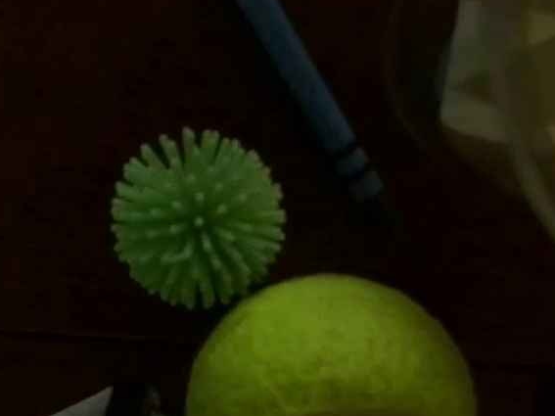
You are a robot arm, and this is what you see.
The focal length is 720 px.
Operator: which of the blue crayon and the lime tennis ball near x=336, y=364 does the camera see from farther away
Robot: That's the blue crayon.
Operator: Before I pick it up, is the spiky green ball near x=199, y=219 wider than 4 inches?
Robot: No
